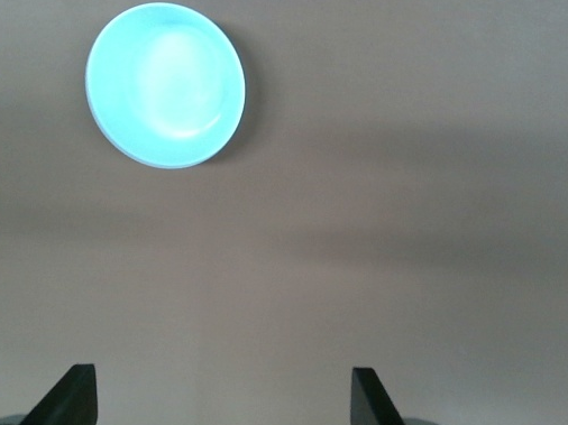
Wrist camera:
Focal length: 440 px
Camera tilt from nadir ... 21 deg
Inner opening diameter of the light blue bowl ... 0.109 meters
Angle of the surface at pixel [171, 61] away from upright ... 84 deg
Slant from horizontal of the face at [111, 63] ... 50 deg
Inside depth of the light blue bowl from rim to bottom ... 0.036 meters
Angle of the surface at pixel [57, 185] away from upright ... 90 deg
